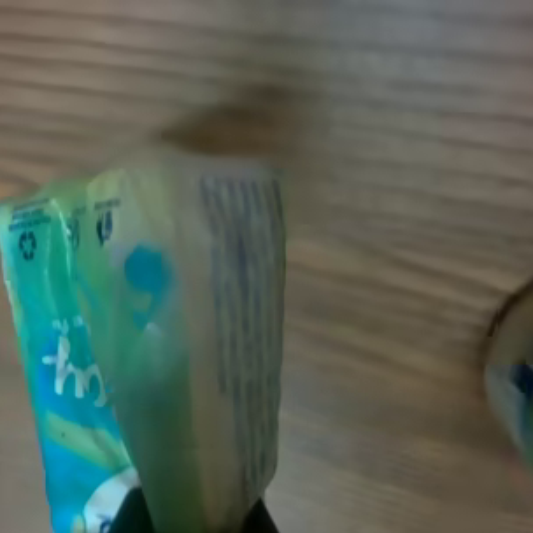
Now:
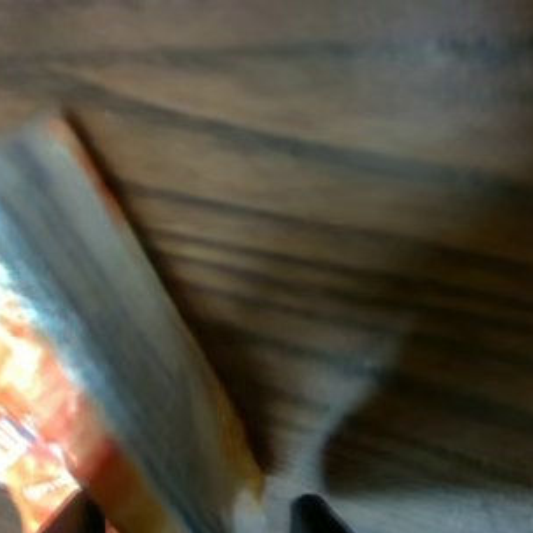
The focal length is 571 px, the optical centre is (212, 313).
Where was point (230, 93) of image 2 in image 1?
[45, 172]
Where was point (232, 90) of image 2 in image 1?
[45, 171]
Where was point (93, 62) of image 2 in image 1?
out of view
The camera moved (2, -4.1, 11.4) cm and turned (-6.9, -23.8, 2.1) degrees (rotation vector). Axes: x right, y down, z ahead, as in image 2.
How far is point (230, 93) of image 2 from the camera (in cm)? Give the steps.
Same point in image 1: (45, 172)
Lens distortion: small
With the camera's turn undone = (45, 172) rotated by (6.9, 23.8, -2.1) degrees = (279, 104)
Parallax in x = 279 − 230 = 49 px
Pixels from centre = 279 − 212 = 67 px
Depth = (focal length × move right − pixels from centre × move ahead) / parallax = (571 × 2 − 67 × 11.4) / 49 = (1142 − 763.8) / 49 = 378.2 / 49 = 7.7 cm
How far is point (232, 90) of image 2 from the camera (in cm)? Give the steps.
Same point in image 1: (45, 171)
Lens distortion: small
With the camera's turn undone = (45, 171) rotated by (6.9, 23.8, -2.1) degrees = (279, 103)
Parallax in x = 279 − 232 = 47 px
Pixels from centre = 279 − 212 = 67 px
Depth = (focal length × move right − pixels from centre × move ahead) / parallax = (571 × 2 − 67 × 11.4) / 47 = (1142 − 763.8) / 47 = 378.2 / 47 = 8.0 cm
